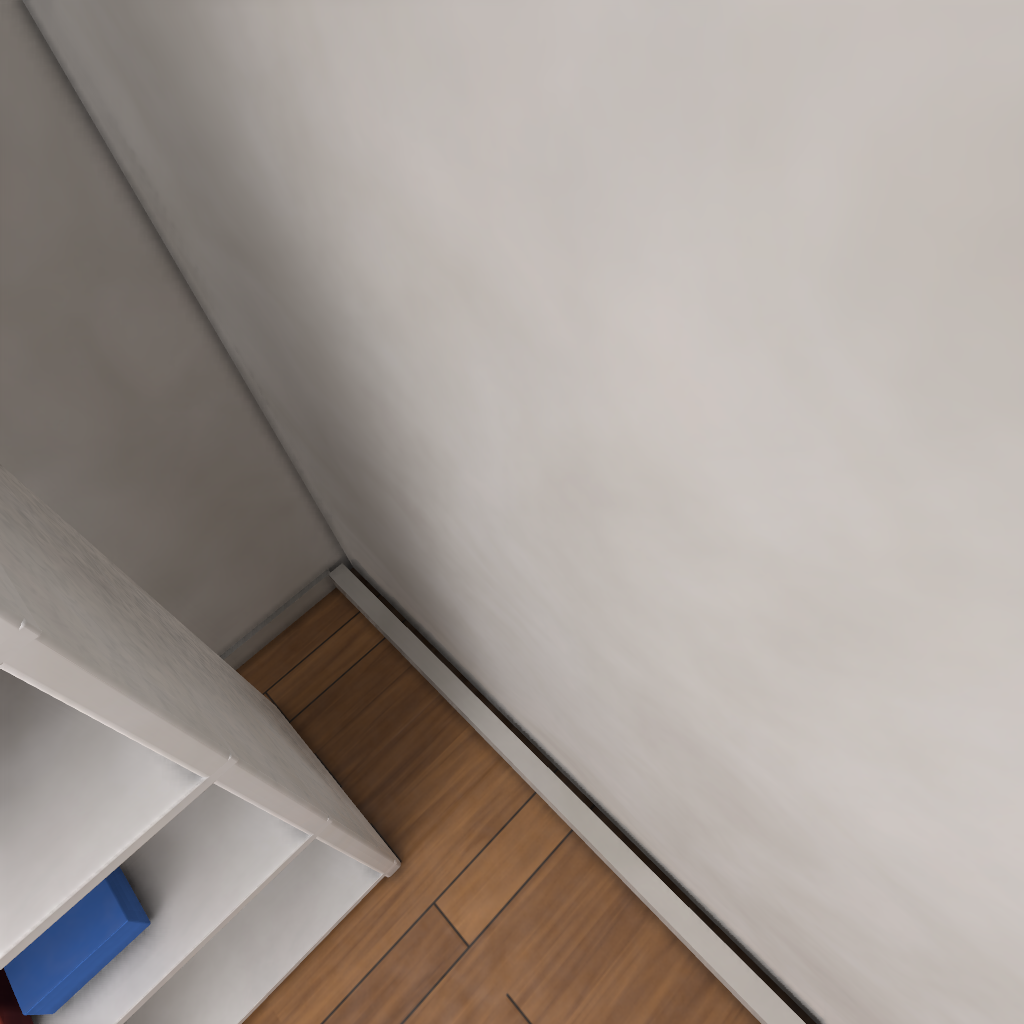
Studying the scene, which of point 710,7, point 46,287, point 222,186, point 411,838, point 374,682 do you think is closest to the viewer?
point 710,7

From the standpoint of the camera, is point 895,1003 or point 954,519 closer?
point 954,519

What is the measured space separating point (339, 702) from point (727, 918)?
1243 millimetres

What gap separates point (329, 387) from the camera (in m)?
1.190

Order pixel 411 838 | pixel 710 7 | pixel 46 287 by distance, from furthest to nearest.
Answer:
1. pixel 411 838
2. pixel 46 287
3. pixel 710 7

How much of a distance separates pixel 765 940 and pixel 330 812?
94.9 cm

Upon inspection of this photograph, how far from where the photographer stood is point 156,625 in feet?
4.376

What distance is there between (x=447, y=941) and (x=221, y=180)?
1.790 meters

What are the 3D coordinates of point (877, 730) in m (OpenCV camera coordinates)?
(0.317, 0.190, 0.605)

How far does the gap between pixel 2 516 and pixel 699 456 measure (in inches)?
34.98

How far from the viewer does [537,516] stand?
86.8cm

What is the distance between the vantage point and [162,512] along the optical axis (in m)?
1.766

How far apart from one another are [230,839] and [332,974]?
666mm

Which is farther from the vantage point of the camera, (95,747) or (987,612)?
(95,747)

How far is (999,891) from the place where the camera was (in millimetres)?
628

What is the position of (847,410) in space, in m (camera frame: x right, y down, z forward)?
(0.195, -0.059, 0.405)

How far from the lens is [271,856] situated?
1364 millimetres

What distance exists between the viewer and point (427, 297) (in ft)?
2.313

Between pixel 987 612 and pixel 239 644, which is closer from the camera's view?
pixel 987 612

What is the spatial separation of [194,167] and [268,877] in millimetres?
1246

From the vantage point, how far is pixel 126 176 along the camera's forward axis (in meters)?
1.284

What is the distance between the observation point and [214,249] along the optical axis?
3.823 ft

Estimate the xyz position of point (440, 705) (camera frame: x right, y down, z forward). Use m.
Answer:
(-0.221, 0.599, 2.154)
